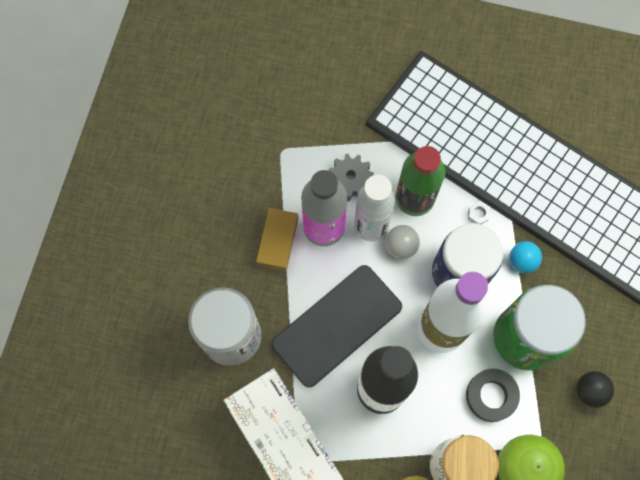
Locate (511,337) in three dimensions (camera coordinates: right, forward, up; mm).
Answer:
(215, 959, -109)

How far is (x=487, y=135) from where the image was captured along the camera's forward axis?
3.653 ft

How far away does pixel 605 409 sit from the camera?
40.48 inches

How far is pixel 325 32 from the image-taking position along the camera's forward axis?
1172 mm

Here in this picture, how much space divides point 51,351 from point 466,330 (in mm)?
508

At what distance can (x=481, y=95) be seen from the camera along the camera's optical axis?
1.130m

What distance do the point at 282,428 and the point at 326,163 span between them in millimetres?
353

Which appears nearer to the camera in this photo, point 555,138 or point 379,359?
point 379,359

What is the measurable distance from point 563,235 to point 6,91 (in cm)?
154.2

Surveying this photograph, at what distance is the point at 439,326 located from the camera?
0.922 m

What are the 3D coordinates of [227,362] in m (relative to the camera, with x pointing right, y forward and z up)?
(-0.110, 1.015, -0.145)

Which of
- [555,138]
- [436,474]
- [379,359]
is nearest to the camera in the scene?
[379,359]

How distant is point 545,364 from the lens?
98.9 centimetres

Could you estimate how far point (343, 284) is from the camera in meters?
1.062

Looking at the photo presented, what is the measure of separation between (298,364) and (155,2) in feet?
1.782

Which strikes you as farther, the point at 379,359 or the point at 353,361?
the point at 353,361

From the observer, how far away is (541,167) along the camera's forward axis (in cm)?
109.7
